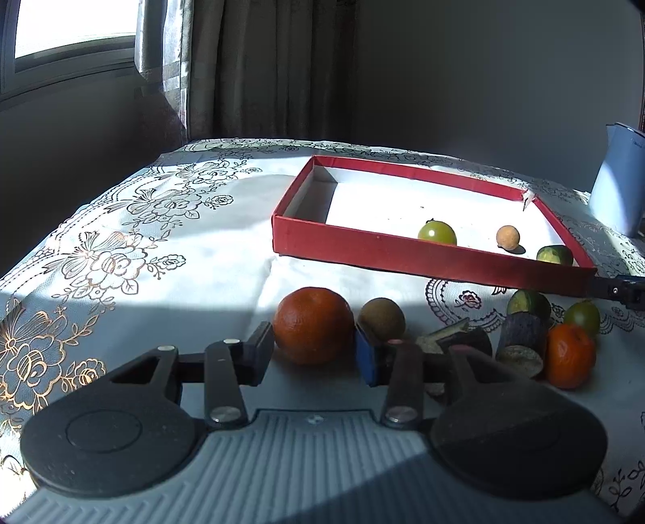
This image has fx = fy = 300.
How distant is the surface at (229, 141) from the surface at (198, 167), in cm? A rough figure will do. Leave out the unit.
18

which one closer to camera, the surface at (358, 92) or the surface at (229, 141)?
surface at (229, 141)

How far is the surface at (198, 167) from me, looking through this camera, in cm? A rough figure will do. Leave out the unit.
44

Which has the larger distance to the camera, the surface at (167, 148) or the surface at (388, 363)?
surface at (167, 148)

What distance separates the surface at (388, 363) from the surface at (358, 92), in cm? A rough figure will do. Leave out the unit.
133

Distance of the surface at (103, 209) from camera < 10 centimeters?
Nope.

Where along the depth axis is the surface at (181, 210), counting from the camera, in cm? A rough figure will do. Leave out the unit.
30

